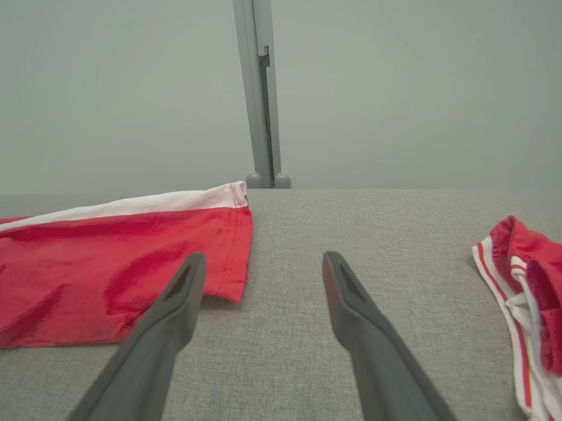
Question: If I'm looking through this camera, how far away is the spot at pixel (28, 389)?
Answer: 160 millimeters

Question: need distance the spot at pixel (551, 125) to the spot at pixel (187, 371)
Answer: 767 millimeters

Question: Can you tell how far the spot at pixel (551, 125) is from the camera?
Answer: 594 millimeters

Question: How far away from the viewer does the spot at pixel (187, 371) sit?
Answer: 169 millimeters

Question: Which lies at a shorter distance from the camera: the spot at pixel (7, 171) or the spot at pixel (535, 62)?
Answer: the spot at pixel (535, 62)

Question: Determine the distance from the spot at pixel (213, 277) to the spot at pixel (117, 252).
Answer: 93 millimeters

Question: What depth would a depth sensor at the camera report for the spot at pixel (213, 277)?
Answer: 215 millimeters

